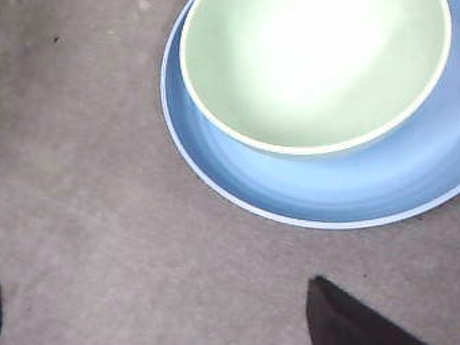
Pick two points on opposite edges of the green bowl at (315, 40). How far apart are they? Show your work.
True size ≈ 13.7 cm
Edges: (181, 41), (449, 41)
Size in the image = 449 - 181 = 268 px
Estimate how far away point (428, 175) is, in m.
0.33
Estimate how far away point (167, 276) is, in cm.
35.0
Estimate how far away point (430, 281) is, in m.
0.31
